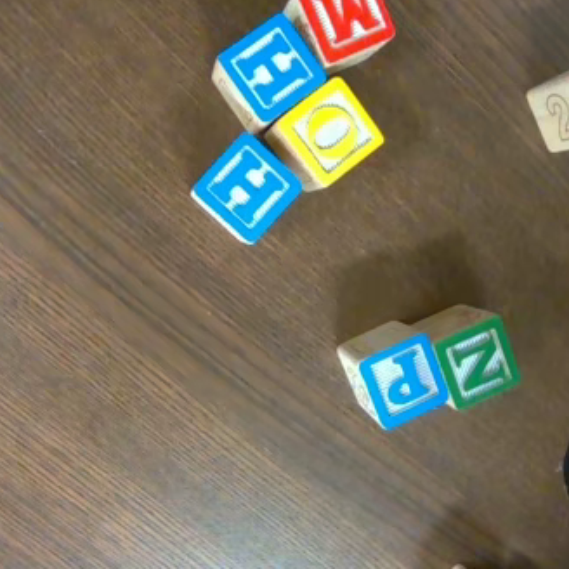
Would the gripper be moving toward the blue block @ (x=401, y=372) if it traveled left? No
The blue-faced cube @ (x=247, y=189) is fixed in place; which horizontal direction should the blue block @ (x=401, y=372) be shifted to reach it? Left
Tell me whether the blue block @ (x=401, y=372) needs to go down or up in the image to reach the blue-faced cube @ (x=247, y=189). Up
